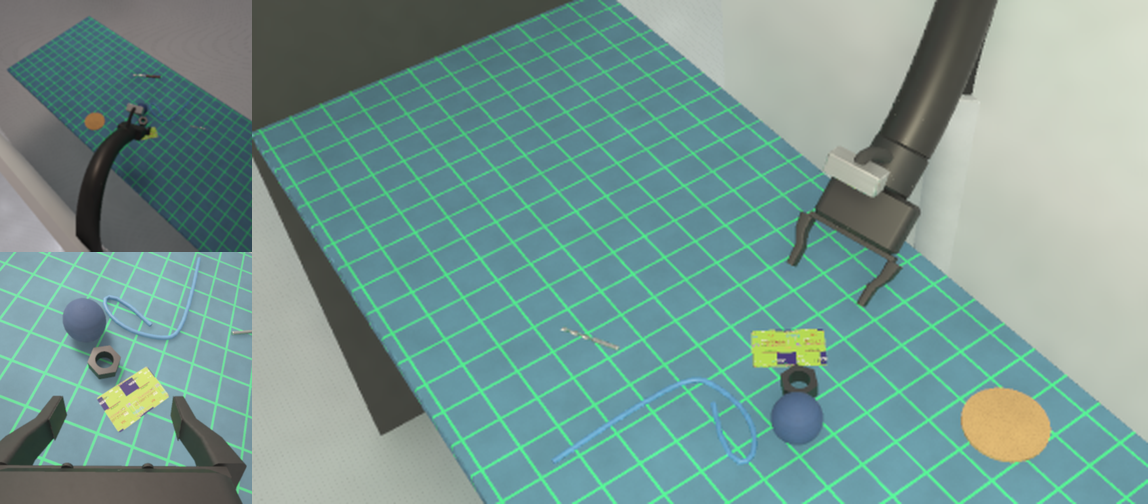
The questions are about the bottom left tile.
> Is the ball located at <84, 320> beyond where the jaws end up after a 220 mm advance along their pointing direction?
no
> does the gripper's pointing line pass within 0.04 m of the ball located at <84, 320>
no
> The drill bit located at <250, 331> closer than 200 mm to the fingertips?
no
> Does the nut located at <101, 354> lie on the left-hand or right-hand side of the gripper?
left
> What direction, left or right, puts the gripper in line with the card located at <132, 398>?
right
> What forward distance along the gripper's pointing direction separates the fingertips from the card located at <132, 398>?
90 mm
